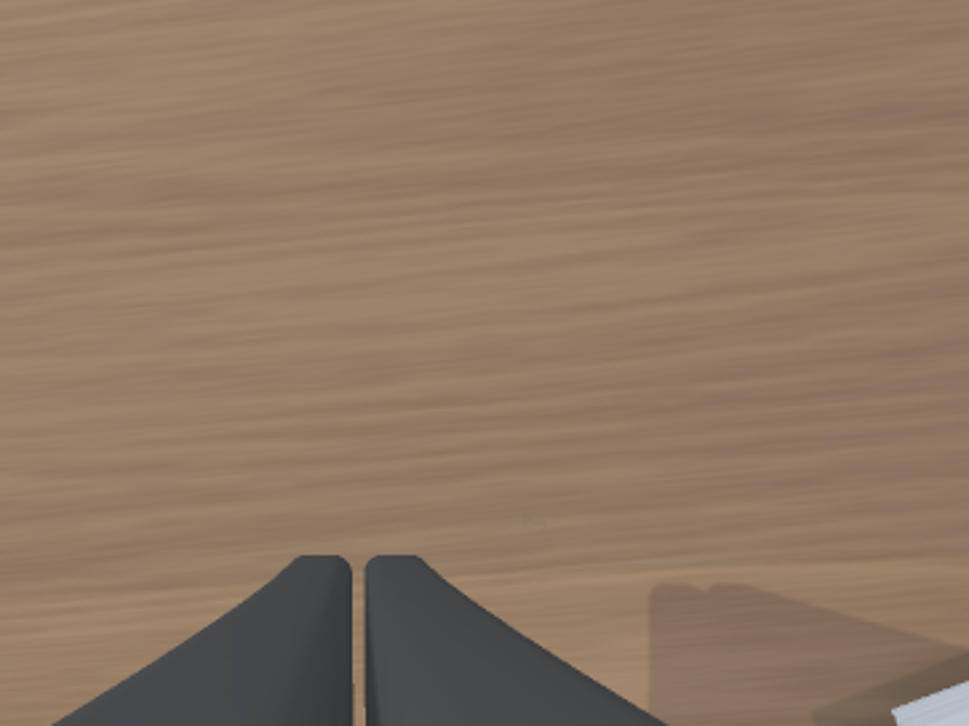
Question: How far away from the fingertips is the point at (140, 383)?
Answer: Approximately 0.086 metres.

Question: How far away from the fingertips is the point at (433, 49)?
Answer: Approximately 0.093 metres.

